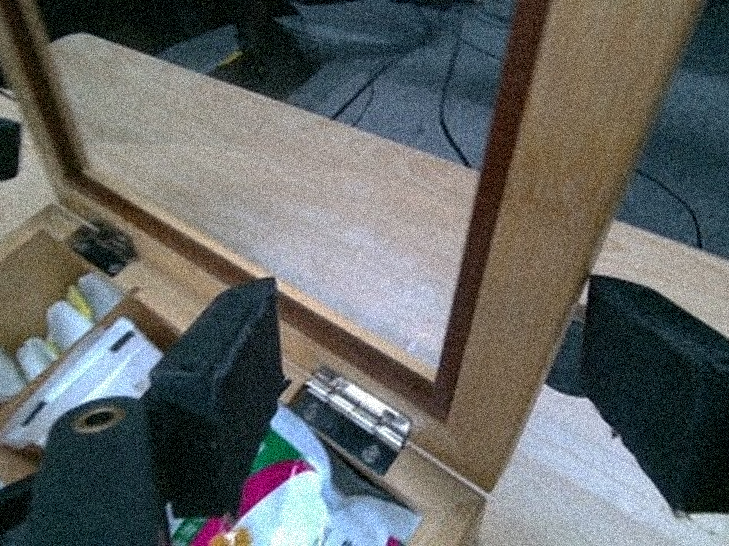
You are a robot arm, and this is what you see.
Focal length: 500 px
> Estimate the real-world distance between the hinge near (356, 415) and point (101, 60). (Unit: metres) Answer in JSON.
{"value_m": 0.461}
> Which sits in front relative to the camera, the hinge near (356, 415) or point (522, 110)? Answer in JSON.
{"value": "point (522, 110)"}
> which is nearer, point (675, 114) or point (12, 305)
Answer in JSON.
{"value": "point (12, 305)"}
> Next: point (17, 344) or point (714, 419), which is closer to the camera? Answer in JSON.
{"value": "point (714, 419)"}
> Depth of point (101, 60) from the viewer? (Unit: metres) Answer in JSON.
{"value_m": 0.466}
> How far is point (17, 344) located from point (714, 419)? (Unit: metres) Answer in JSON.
{"value_m": 0.271}
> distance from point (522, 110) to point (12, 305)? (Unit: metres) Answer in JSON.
{"value_m": 0.245}
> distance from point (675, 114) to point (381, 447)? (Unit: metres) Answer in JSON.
{"value_m": 1.411}
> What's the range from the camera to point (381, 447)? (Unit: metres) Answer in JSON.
{"value_m": 0.149}
